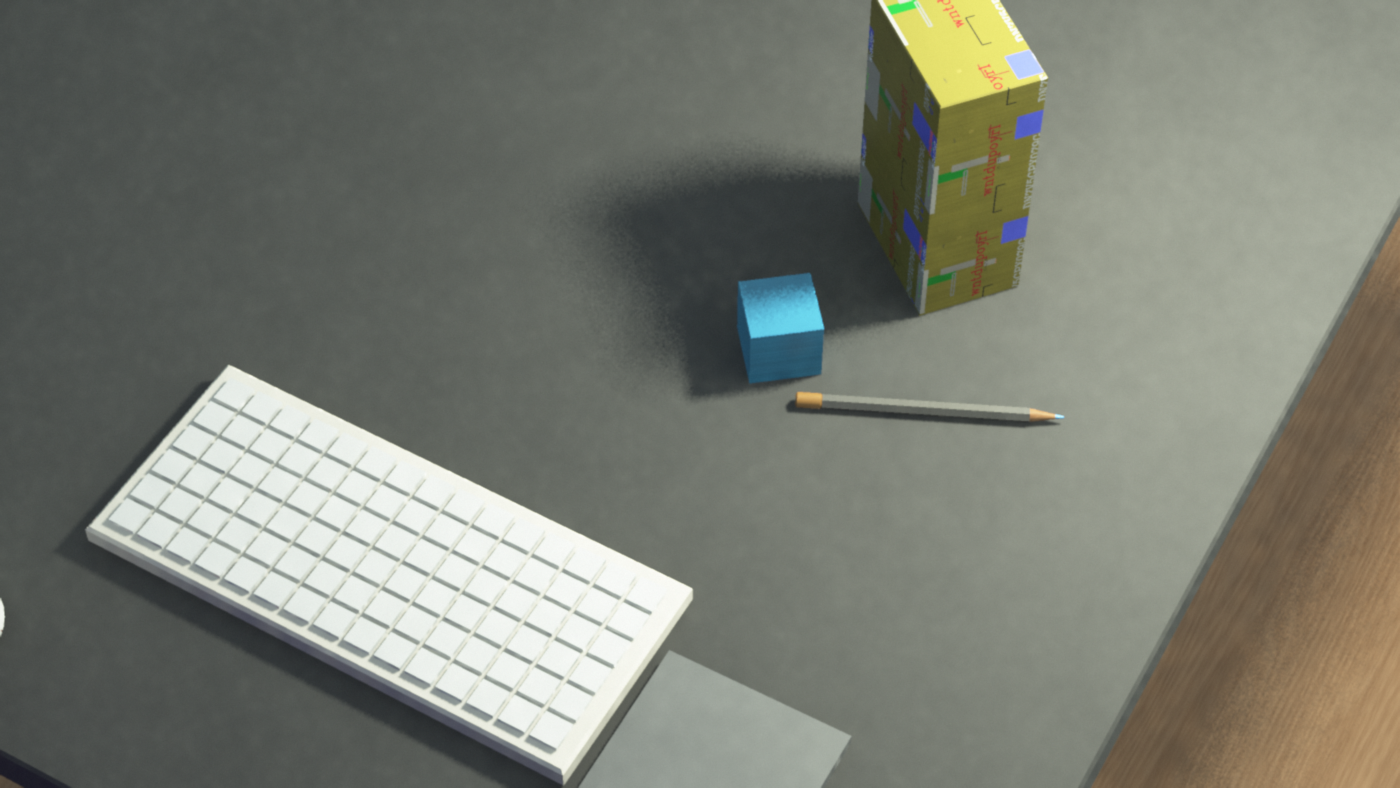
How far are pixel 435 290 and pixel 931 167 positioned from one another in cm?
30.5

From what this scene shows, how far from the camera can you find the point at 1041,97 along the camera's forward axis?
148.5 cm

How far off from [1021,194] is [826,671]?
0.29 metres

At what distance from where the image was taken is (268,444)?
1521mm

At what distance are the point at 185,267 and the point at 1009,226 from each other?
47.7cm

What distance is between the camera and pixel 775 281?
5.119 ft

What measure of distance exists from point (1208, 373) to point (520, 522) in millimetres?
401

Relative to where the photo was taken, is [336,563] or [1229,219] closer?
[336,563]

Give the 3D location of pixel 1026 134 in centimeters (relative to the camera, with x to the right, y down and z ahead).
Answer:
(17.7, -14.0, 150.5)

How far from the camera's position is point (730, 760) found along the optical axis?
1411mm

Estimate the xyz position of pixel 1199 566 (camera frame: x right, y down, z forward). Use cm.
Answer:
(26.8, 9.3, 149.3)

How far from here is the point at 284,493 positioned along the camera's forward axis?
1.50 m

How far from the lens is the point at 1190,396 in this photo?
156.3cm

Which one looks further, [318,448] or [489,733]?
[318,448]

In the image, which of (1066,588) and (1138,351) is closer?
(1066,588)

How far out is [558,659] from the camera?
143.7 centimetres

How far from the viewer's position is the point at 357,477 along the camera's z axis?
4.946ft
